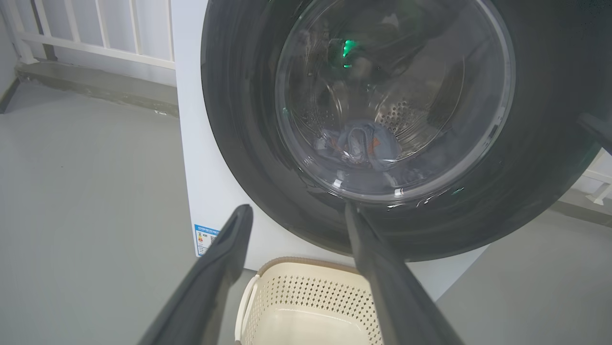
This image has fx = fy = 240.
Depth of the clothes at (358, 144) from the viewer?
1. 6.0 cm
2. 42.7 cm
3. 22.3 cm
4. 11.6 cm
2
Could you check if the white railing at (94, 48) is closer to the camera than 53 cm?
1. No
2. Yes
1
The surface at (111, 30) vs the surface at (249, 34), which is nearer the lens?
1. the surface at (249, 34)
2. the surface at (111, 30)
1
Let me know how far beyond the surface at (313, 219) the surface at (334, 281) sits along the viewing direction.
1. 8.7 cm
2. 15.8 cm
1
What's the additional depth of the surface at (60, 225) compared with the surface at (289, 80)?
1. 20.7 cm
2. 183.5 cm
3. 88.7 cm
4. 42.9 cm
1
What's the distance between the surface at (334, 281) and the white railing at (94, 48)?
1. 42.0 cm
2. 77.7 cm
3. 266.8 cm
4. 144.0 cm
4
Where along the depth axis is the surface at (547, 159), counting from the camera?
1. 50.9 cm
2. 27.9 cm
2
